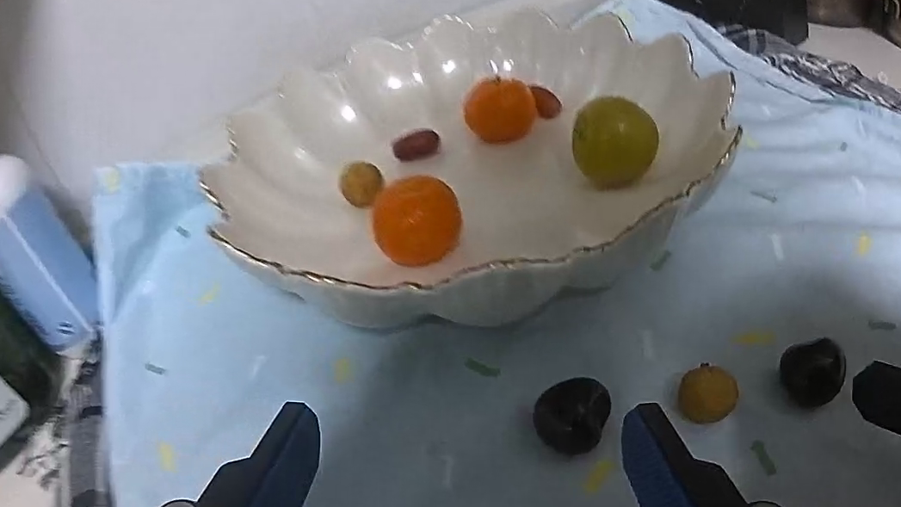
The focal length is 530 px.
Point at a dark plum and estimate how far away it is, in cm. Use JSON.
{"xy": [572, 414], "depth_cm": 17.8}
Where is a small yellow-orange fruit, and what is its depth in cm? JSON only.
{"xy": [707, 392], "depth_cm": 17.7}
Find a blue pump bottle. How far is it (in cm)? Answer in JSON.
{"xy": [20, 239], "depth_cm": 21.0}
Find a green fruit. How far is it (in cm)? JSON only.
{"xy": [614, 142], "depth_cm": 25.8}
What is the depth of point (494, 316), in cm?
19.6
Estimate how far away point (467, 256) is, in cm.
26.4
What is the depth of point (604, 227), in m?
0.260
